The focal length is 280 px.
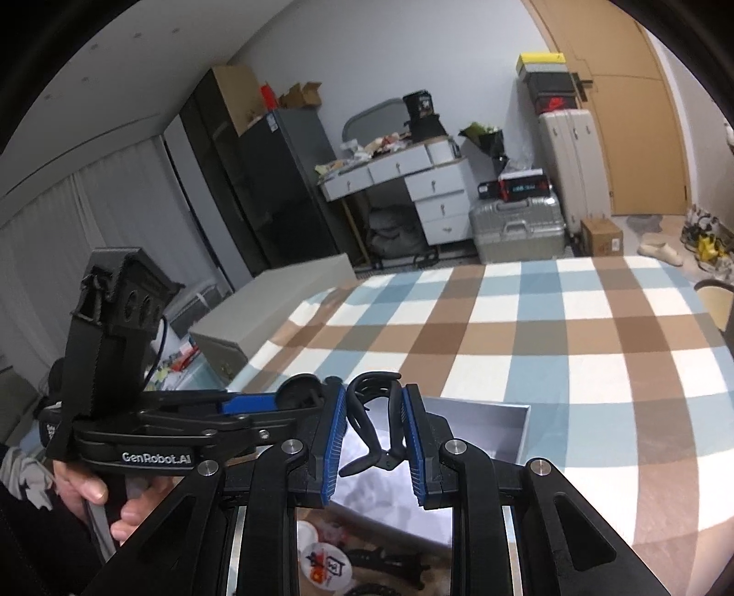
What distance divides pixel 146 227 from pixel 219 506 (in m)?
3.674

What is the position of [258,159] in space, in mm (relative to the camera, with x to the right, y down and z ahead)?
(-933, -1274, 1860)

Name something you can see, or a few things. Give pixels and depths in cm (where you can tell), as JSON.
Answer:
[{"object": "thinner black hair clip", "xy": [374, 421]}, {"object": "grey cabinet", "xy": [275, 302], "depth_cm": 59.4}, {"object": "box", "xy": [504, 417], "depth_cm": 16.7}]

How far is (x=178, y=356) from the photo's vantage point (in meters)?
0.964

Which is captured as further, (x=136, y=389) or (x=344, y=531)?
(x=344, y=531)

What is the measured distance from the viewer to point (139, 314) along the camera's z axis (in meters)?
0.119

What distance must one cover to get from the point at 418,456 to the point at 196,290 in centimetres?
199.1

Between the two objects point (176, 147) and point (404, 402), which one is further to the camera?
point (176, 147)

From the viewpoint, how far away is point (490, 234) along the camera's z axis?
4.222 ft

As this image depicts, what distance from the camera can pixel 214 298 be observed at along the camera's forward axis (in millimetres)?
1652

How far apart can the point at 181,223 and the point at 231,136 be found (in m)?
1.407

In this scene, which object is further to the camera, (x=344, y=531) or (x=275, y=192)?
(x=275, y=192)

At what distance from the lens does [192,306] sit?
1.514 m

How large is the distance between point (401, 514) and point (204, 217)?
339.8cm

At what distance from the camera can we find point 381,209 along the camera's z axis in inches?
80.56

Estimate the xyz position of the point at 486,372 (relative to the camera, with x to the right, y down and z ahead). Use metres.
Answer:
(0.117, 0.056, 0.276)

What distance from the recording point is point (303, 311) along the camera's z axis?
0.577 meters

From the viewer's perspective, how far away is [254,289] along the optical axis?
783 mm
